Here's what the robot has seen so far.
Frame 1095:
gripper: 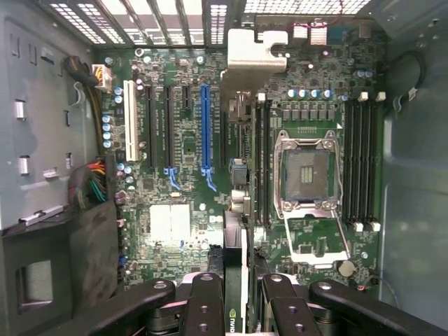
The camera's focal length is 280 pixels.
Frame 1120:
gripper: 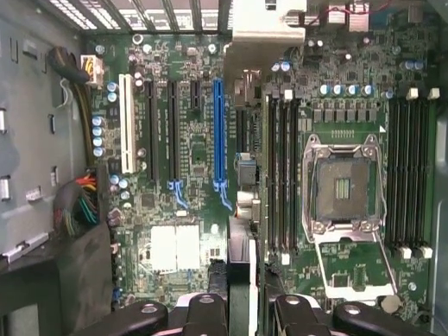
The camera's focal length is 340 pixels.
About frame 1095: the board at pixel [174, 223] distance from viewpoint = 31.5 centimetres.
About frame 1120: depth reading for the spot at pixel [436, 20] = 31.0 centimetres.
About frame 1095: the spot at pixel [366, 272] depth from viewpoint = 33.6 centimetres.
